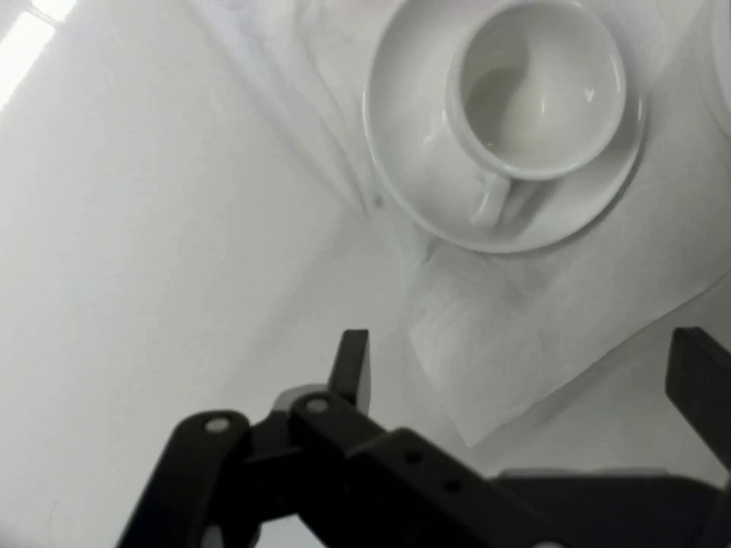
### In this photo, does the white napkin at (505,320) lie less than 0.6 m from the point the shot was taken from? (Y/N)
Y.

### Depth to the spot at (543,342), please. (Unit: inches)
10 in.

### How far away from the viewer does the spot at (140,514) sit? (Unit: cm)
9 cm.

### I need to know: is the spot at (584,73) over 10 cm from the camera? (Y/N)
Y.

